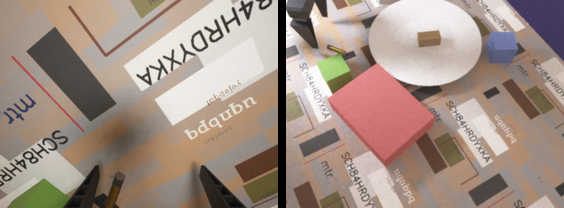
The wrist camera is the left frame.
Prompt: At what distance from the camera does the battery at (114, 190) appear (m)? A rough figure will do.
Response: 0.16 m

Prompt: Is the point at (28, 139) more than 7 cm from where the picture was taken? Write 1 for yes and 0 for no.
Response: 1

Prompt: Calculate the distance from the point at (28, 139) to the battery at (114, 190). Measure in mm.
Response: 97 mm

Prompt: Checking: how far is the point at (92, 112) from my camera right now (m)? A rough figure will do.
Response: 0.14 m

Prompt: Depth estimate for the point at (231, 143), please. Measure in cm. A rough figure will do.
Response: 15 cm

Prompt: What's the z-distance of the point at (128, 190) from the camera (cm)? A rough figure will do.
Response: 17 cm

